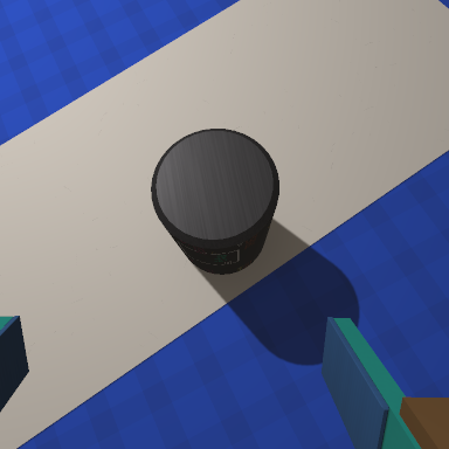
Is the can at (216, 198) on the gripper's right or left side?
right
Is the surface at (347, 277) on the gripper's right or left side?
right
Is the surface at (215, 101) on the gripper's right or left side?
right
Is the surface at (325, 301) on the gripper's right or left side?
right
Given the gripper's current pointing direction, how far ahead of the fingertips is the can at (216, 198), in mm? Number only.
99
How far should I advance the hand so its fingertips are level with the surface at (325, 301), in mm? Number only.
160
